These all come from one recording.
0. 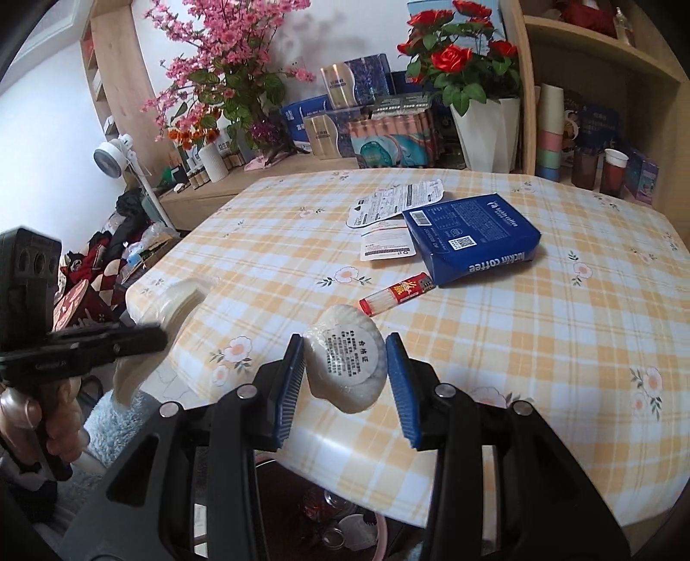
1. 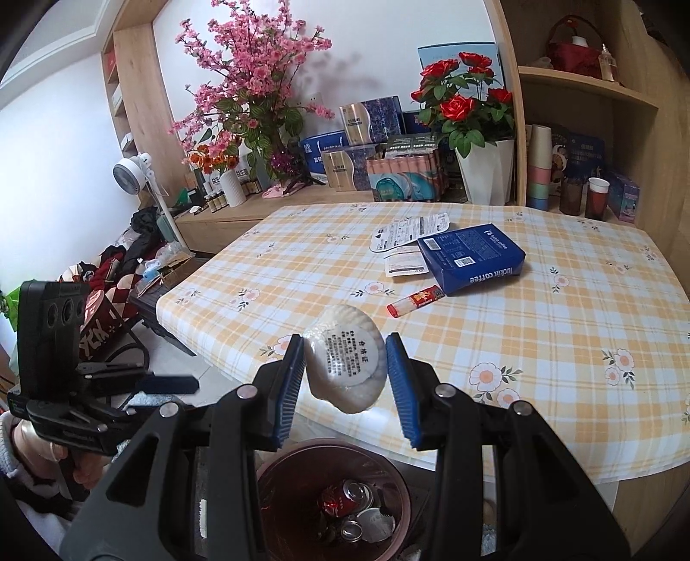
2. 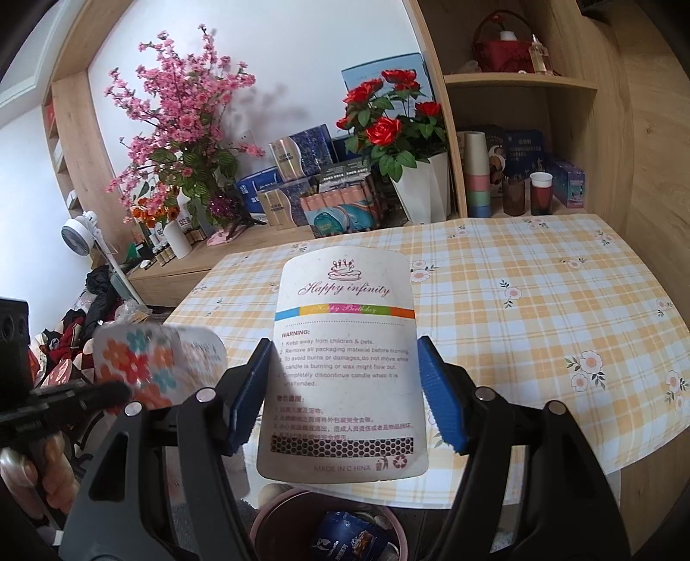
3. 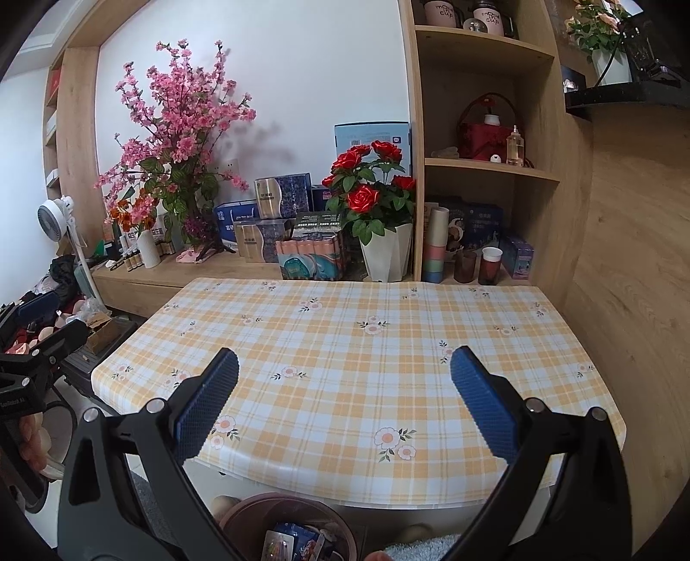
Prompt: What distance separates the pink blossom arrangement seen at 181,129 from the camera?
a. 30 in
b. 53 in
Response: a

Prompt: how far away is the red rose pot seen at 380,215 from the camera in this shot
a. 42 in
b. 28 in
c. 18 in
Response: b

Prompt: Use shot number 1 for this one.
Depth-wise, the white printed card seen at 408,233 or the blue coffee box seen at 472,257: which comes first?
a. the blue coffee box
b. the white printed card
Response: a

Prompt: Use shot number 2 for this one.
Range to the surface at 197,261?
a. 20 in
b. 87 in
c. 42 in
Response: c

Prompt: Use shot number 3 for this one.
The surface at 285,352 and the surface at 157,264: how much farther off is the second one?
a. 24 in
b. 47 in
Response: a

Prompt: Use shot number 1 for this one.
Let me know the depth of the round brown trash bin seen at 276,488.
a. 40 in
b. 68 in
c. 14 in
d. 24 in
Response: c

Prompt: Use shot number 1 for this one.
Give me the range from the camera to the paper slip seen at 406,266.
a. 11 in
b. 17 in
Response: b

